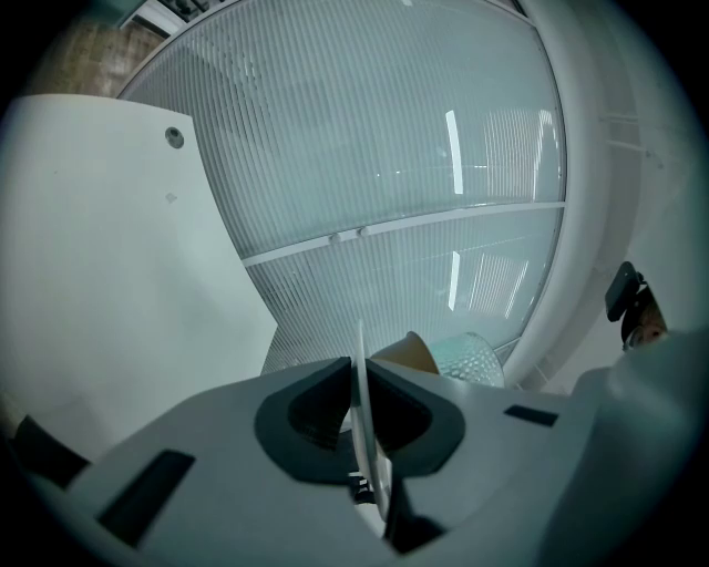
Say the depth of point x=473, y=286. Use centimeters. 76.5 cm or so.
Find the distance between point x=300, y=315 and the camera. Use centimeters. I'd say 74.0 cm.
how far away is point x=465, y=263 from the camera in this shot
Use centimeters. 69.1 cm or so.
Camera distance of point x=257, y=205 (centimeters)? I'd say 49.7 cm.
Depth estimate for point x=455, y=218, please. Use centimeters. It's about 58.6 cm away.
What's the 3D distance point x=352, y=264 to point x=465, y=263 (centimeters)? About 52.4 cm, straight-line.
